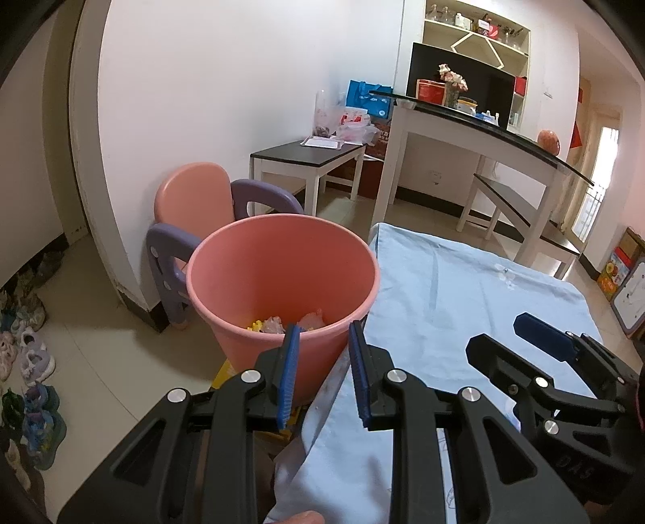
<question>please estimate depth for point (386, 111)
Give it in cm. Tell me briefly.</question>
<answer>The range from the camera to point (386, 111) is 150.6 cm.</answer>
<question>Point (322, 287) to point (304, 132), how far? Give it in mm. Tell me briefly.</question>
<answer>The segment joining point (322, 287) and point (304, 132) has a length of 1269 mm.</answer>
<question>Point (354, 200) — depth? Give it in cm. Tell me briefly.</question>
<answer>Along the camera's viewing axis, point (354, 200) is 176.5 cm out.</answer>
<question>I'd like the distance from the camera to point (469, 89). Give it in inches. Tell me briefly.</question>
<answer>The camera sees point (469, 89) at a depth of 41.6 in.</answer>
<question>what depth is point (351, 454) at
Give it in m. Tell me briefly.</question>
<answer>In camera coordinates, point (351, 454) has a depth of 0.148 m.</answer>
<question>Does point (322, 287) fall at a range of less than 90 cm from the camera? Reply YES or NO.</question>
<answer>YES</answer>
